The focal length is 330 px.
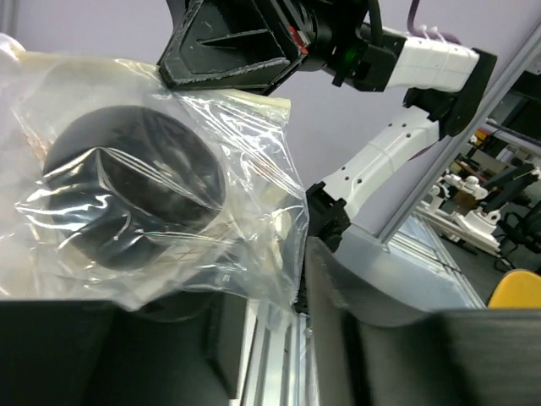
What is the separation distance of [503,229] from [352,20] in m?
5.253

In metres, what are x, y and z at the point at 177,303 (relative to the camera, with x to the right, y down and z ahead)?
(-0.023, 0.023, 0.077)

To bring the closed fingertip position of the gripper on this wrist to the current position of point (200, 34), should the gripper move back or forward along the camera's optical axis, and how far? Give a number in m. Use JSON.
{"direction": "forward", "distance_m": 0.027}

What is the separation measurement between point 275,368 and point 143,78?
357 millimetres

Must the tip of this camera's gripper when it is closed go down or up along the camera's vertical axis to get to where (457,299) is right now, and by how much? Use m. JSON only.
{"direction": "down", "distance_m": 0.214}

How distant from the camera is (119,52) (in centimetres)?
74.0

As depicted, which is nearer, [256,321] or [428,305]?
[256,321]

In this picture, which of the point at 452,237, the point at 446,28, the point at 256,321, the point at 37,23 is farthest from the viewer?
the point at 452,237

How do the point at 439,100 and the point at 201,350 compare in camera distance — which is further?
the point at 439,100

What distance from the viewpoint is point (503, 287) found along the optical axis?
1.363 metres

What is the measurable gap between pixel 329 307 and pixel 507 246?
219.19 inches

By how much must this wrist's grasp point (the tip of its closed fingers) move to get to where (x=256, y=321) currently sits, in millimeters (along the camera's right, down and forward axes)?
(-25, 138, 290)

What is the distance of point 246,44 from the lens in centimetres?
19.5

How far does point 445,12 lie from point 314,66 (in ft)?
1.728

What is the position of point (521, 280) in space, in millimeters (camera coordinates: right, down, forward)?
(1026, 319, 1355)

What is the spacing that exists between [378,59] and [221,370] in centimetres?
31.7

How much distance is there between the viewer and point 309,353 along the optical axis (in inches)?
17.18

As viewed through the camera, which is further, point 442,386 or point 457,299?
point 457,299

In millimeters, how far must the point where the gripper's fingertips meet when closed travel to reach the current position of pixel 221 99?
77

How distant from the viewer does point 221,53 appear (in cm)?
18.1

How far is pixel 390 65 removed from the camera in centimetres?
32.9

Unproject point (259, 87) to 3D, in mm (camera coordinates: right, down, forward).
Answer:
(-9, -71, 201)

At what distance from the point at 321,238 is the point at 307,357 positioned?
16.4 cm

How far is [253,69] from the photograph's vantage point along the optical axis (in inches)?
7.29

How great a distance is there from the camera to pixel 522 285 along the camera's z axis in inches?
53.18

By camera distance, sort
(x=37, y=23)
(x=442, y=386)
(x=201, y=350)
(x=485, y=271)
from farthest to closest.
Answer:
(x=485, y=271)
(x=37, y=23)
(x=201, y=350)
(x=442, y=386)

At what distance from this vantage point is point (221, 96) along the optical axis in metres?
0.165
